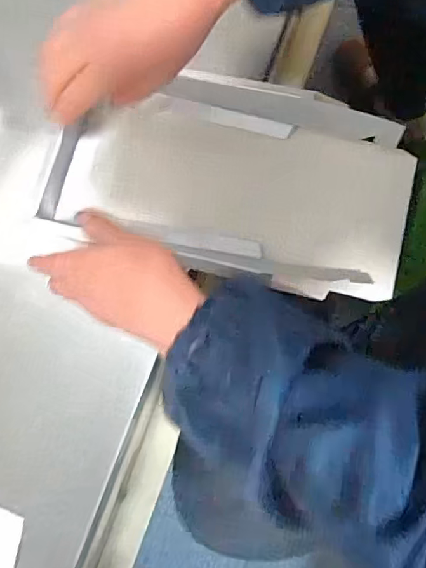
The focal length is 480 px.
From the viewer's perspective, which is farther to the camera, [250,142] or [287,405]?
[250,142]

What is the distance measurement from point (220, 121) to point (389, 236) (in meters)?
0.19

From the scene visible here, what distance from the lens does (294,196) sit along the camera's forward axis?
0.44 meters

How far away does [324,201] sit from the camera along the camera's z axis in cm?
43.9

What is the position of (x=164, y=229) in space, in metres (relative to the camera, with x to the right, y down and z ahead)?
(-0.041, -0.057, 0.442)

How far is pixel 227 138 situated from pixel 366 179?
135mm

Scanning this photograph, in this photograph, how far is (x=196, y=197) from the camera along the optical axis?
44.2 centimetres

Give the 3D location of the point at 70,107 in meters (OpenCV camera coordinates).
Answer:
(-0.095, -0.124, 0.319)

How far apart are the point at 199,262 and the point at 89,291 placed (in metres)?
0.09

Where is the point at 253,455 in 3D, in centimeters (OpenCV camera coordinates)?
(2.5, 8.5, 29.5)

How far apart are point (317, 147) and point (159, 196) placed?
0.505 feet

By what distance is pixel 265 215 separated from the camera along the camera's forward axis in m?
0.44

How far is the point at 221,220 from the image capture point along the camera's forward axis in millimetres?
443

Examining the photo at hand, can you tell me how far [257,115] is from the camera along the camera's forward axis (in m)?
0.42

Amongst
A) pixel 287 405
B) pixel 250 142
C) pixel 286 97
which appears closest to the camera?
pixel 287 405

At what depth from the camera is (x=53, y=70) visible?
0.31 metres

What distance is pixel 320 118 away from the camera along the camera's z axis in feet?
1.30

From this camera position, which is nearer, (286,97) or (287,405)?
(287,405)

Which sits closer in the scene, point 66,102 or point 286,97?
point 66,102

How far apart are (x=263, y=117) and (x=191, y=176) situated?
0.281 feet

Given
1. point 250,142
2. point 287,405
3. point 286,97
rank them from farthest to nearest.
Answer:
point 250,142 → point 286,97 → point 287,405

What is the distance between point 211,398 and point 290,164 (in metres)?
0.23

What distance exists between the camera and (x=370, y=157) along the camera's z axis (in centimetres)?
42.2
